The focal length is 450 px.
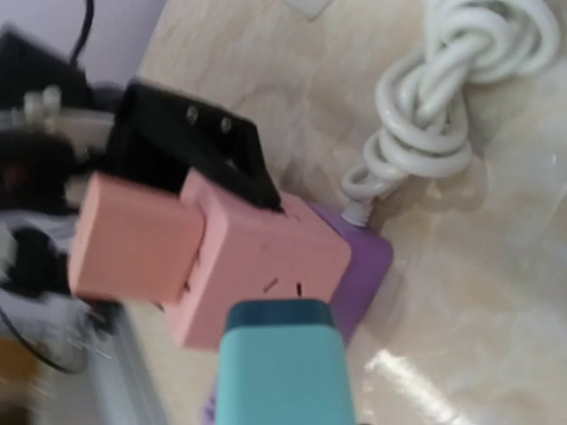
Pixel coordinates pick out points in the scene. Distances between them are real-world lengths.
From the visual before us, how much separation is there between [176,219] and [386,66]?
15.4cm

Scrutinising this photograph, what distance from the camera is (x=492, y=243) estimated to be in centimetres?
17.3

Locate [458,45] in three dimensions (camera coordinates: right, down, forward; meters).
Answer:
(0.068, -0.064, 0.160)

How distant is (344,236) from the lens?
19.6cm

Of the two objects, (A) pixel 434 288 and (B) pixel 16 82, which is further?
(B) pixel 16 82

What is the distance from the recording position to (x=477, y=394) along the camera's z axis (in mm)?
163

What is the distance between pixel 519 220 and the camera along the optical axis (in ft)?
0.544

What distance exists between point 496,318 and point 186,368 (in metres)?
0.266

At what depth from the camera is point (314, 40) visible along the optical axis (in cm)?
30.7

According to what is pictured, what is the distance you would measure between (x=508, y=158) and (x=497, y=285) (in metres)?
0.052

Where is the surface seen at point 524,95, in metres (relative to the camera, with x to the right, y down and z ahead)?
(0.104, -0.050, 0.174)

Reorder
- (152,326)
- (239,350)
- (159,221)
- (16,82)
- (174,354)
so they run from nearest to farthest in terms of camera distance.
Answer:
1. (239,350)
2. (159,221)
3. (16,82)
4. (174,354)
5. (152,326)

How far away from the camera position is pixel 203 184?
17.8 centimetres

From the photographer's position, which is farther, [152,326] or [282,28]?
[152,326]

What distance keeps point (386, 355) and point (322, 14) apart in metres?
0.234

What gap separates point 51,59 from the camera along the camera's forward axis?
251 mm

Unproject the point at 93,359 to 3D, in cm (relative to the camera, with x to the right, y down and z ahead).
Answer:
(-25.2, 19.9, 57.2)

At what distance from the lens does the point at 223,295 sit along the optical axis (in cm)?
16.1

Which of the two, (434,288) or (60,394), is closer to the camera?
(434,288)

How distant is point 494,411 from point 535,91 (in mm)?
130

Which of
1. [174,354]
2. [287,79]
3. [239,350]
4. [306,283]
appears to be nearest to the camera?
[239,350]

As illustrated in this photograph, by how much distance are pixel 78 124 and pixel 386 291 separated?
0.644 feet

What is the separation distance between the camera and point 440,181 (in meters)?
0.200
